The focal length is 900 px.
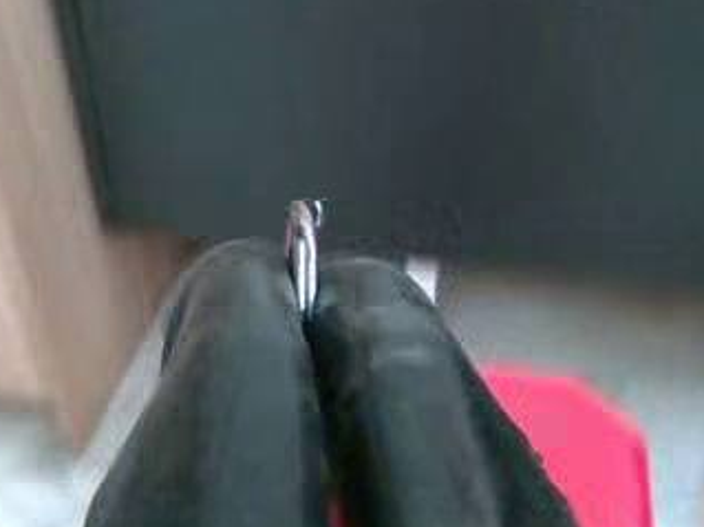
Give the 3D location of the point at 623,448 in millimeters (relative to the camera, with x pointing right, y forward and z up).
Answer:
(144, 495, -100)

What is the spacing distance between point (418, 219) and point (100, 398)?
45.3cm

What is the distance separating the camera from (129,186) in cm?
99.5

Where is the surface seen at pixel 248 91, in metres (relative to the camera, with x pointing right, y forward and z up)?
(-0.105, 0.896, 0.172)

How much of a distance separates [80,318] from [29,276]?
13.1cm

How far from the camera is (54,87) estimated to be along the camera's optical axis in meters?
0.893

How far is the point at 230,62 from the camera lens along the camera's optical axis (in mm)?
879

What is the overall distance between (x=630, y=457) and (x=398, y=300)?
1.462 ft

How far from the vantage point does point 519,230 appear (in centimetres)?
94.6

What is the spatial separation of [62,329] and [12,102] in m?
0.271

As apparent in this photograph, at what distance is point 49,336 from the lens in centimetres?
93.7

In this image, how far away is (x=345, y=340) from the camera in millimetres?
75

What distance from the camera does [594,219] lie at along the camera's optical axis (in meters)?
0.926

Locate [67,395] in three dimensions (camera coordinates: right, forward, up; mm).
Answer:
(-327, 993, -152)

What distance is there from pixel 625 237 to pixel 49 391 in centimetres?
64.1

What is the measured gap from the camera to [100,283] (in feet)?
3.425

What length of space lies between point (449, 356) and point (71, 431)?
3.366 ft

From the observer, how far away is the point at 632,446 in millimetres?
497
